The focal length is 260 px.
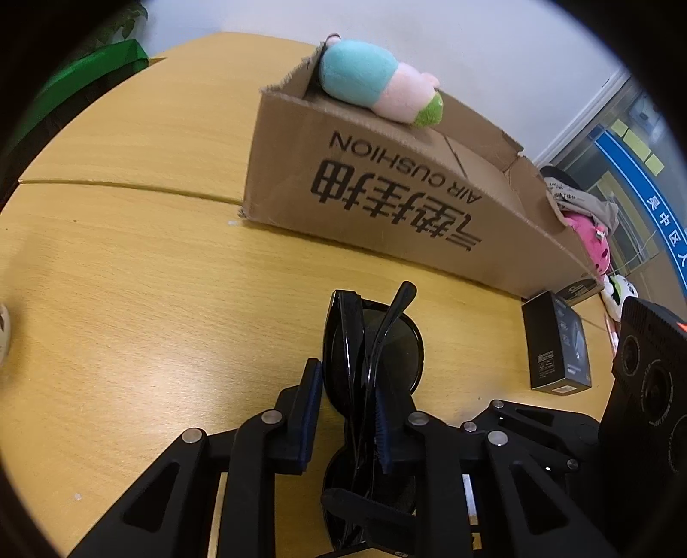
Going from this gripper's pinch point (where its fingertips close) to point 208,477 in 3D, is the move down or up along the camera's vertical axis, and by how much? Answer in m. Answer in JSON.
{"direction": "down", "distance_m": 0.019}

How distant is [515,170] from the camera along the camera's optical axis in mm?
405

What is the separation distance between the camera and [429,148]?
319mm

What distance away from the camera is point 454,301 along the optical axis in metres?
0.206

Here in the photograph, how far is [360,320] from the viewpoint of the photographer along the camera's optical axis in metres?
0.120

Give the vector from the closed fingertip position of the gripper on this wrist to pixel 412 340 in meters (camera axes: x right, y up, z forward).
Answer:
(0.037, 0.011, 0.010)

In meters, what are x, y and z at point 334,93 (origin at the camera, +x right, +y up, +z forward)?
(-0.013, 0.250, 0.252)

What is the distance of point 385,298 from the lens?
0.179 meters

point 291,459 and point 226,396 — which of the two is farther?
point 226,396

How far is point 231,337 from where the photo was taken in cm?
12.9

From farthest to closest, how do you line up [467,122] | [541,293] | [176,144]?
1. [467,122]
2. [541,293]
3. [176,144]

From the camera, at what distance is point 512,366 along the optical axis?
8.04 inches

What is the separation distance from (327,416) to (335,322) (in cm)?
5.2

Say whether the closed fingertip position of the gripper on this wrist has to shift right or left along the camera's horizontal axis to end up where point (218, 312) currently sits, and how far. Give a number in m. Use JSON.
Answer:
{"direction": "left", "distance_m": 0.068}

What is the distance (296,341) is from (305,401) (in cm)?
5.8

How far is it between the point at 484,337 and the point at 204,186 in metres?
0.254

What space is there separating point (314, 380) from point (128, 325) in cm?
10.6

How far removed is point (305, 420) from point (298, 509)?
7.2 cm

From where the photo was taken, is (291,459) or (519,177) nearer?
(291,459)

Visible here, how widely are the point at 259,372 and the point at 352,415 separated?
2.10 inches

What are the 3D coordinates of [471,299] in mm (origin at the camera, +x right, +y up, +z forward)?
(113, -2, 217)

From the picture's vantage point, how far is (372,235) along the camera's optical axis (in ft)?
0.557

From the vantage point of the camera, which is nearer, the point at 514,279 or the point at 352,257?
the point at 352,257

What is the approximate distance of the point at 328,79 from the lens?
230 mm

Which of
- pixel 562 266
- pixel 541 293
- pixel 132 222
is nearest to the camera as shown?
pixel 132 222

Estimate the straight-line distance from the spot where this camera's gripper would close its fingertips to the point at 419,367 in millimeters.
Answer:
45

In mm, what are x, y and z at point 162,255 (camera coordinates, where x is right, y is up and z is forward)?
(-110, 26, 130)
